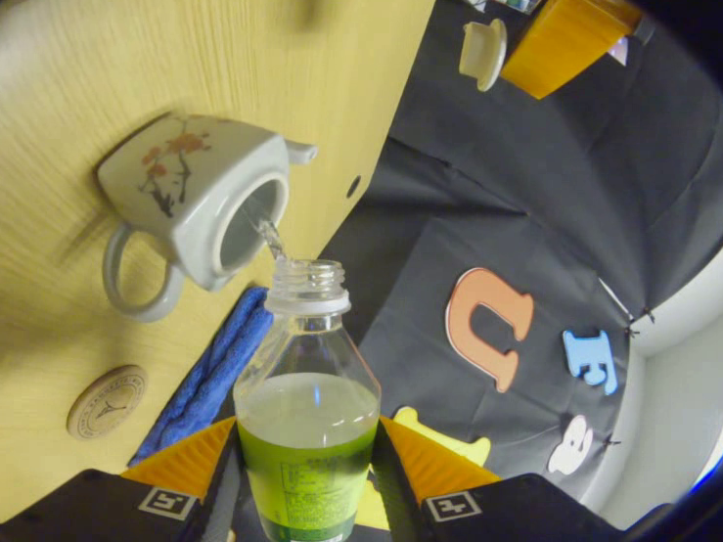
Input: farther from camera: the surface at [322, 466] than the surface at [469, 394]?
A. No
B. Yes
Output: A
Input: Does the green label at [309, 487] sit beyond the 70 millimetres mark from the camera?
A. Yes
B. No
Output: A
Input: Which sits further from the lens, the surface at [560, 239] or the surface at [386, 442]?
A. the surface at [386, 442]
B. the surface at [560, 239]
Output: B
Input: What distance separates the surface at [425, 389] from the camera?
A. 652 millimetres
B. 347 millimetres
Output: A
Input: Could you figure out which of the surface at [525, 152] and the surface at [302, 383] is farther away?
A. the surface at [525, 152]
B. the surface at [302, 383]
Output: A
